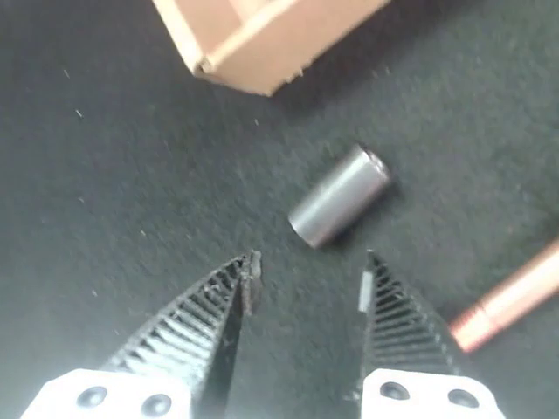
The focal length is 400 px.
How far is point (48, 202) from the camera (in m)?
0.251
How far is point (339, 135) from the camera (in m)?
0.153
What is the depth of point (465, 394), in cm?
7.7
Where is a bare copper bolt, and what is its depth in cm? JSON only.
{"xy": [507, 301], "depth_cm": 12.5}
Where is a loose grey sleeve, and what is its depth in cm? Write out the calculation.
Location: (339, 208)
Endpoints: (321, 180), (359, 216)
Span in pixels = sqrt((359 - 321)^2 + (216 - 180)^2) = 52 px
Actual span ≈ 2.0 cm
Distance = focal length * actual span / span in pixels = 400 * 2.0 / 52 = 15.4 cm
